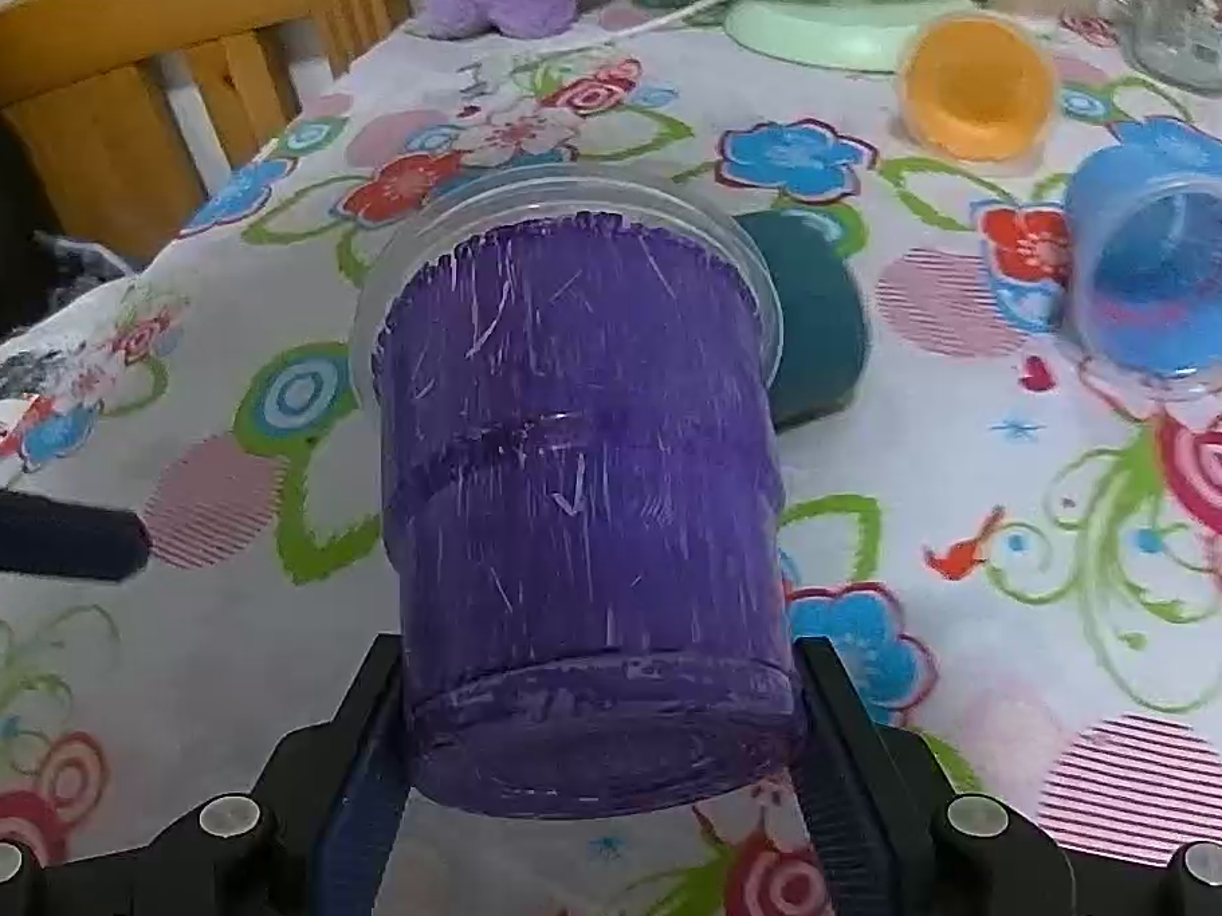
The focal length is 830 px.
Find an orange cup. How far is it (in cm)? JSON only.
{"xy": [979, 87], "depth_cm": 33.7}
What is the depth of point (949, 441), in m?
0.237
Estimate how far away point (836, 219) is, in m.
0.324
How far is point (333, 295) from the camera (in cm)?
33.5
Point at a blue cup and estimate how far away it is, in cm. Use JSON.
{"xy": [1167, 268], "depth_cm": 25.8}
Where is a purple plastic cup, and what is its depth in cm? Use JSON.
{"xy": [584, 496], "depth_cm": 9.7}
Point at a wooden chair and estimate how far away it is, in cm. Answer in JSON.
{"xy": [168, 54], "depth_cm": 69.0}
